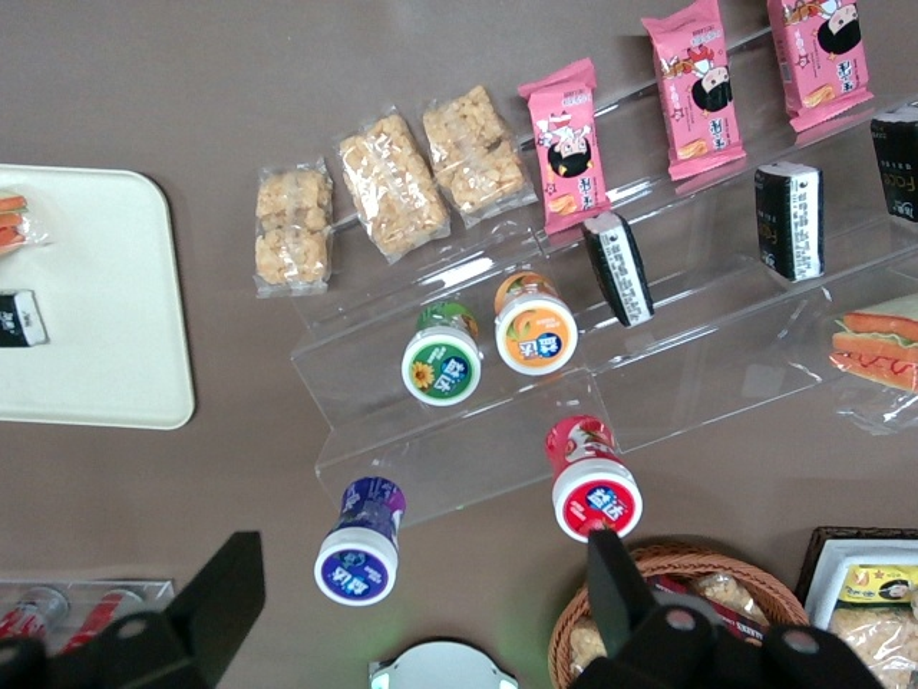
If this photo were rotated 90 degrees counterclockwise, would the sandwich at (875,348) end up nearer the top or bottom?
=> top
If the white round lid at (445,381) tows the sandwich behind it, which way is the pair heading in the image, left or right?
=> left
